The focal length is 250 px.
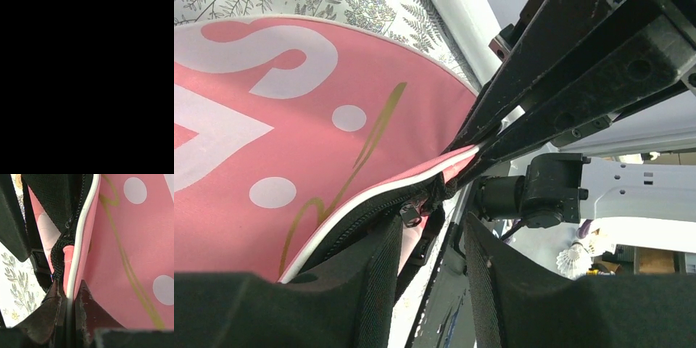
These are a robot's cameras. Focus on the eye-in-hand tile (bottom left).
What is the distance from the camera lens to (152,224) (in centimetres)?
17.9

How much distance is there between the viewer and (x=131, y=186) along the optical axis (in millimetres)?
177

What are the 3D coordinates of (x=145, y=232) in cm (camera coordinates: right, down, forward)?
(4.1, -2.1, 17.5)

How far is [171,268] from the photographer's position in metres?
0.177

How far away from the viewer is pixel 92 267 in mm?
152

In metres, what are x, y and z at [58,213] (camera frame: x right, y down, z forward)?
(-0.016, -0.027, 0.134)

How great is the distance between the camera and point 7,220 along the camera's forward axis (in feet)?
0.366

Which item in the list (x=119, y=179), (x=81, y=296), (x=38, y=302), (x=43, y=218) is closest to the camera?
(x=81, y=296)

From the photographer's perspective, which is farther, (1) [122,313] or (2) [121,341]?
(1) [122,313]

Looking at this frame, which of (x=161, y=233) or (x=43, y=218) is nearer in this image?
(x=43, y=218)

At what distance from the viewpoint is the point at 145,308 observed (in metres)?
0.162

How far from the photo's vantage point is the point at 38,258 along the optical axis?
0.532 feet

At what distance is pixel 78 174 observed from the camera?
0.131 meters

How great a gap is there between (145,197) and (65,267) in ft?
0.312

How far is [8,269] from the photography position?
34.9 centimetres

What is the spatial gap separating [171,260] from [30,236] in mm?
100

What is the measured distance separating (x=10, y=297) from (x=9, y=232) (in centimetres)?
24.7

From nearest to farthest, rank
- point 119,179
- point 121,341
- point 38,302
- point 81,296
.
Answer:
point 121,341 < point 81,296 < point 119,179 < point 38,302

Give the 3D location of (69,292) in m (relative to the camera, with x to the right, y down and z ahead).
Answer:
(-0.008, 0.015, 0.114)

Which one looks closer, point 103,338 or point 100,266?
point 103,338

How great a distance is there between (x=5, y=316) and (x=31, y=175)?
25.9 centimetres

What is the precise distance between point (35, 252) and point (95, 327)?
0.093m

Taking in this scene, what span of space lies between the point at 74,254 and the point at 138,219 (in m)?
0.076
